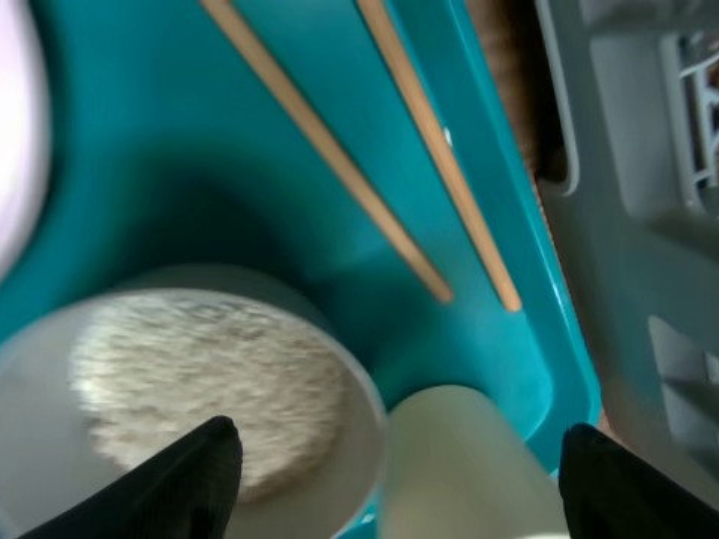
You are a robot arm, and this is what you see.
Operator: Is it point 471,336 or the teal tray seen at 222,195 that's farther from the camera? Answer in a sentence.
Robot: It's point 471,336.
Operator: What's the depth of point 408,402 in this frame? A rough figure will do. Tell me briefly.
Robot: Approximately 207 millimetres.
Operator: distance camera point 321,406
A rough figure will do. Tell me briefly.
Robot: 195 millimetres or so.
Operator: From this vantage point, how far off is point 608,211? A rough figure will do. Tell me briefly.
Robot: About 140 millimetres from the camera.
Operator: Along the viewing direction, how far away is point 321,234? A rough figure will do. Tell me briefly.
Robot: Estimated at 177 millimetres.
